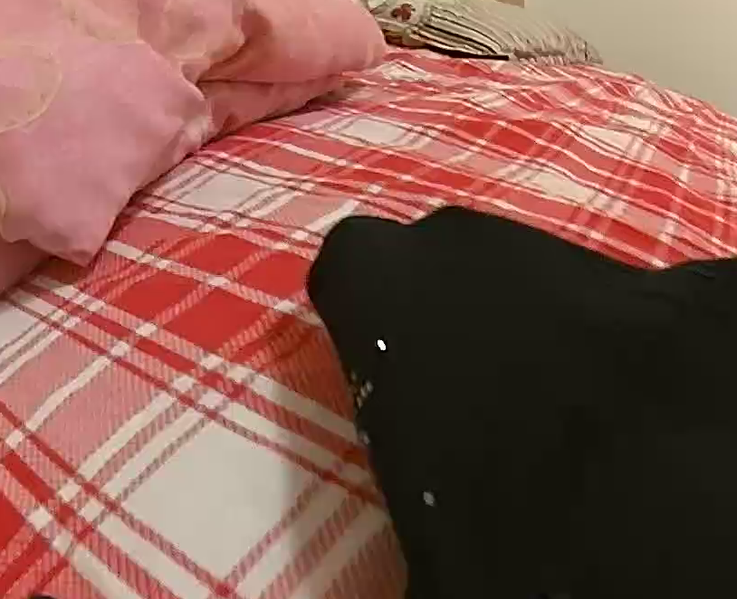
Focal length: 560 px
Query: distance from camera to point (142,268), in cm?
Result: 25.2
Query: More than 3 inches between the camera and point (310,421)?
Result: yes
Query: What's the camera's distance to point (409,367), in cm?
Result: 13.8
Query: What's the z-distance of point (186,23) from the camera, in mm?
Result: 292
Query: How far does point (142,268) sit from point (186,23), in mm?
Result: 159
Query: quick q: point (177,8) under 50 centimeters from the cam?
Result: yes
